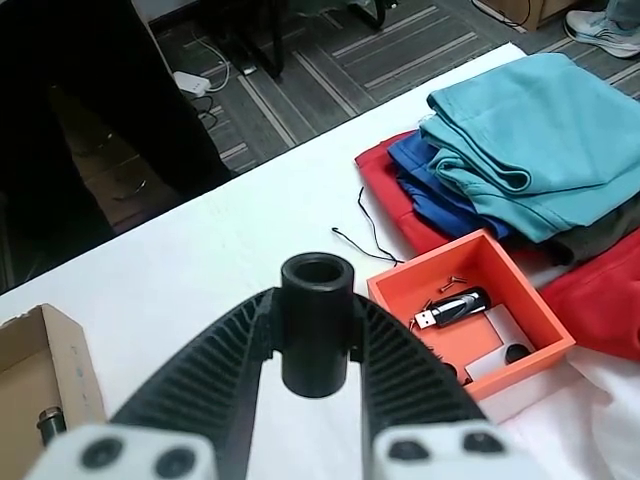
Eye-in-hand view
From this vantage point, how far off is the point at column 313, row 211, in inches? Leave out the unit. 17
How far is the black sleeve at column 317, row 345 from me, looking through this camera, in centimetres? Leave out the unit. 13
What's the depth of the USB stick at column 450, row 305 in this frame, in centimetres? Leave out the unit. 34
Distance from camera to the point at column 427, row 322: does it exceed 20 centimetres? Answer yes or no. yes
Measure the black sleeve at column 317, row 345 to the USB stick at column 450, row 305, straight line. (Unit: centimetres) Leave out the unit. 23
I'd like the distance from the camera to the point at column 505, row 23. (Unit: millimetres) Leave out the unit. 1476
